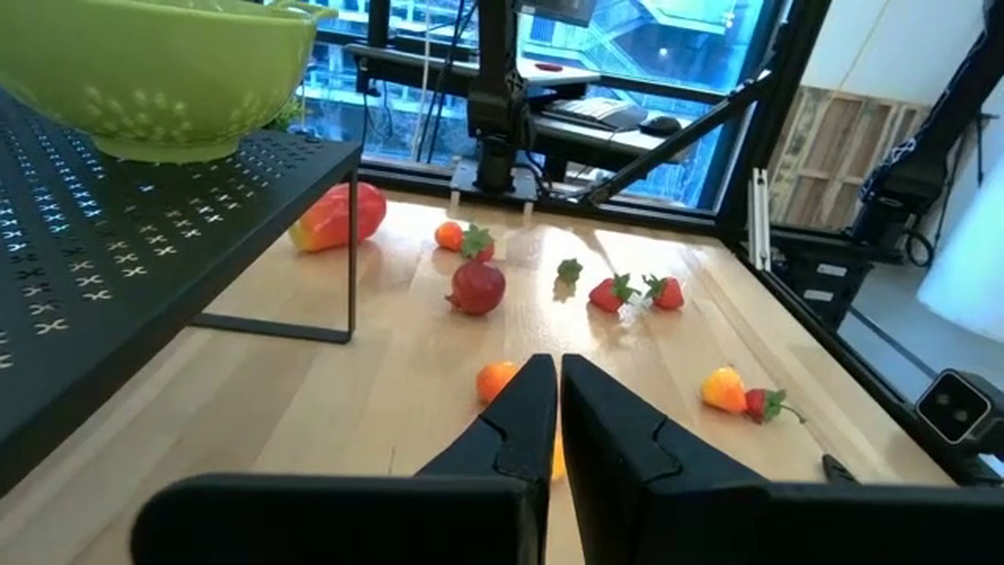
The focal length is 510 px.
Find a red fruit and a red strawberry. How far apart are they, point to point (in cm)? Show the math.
Red fruit: at (479, 281), depth ≈ 44.8 cm
Red strawberry: at (764, 400), depth ≈ 38.3 cm
Difference in the image plane ≈ 23.8 cm
Depth difference = 44.8 − 38.3 = 6.5 cm
Total distance = √(difference in the image plane² + depth difference²) = √(23.8² + 6.5²) = 24.7 cm
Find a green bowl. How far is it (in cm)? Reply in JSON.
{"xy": [165, 76], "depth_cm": 19.8}
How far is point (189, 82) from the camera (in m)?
0.204
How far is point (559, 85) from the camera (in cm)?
129.9
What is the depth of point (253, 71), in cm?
22.0
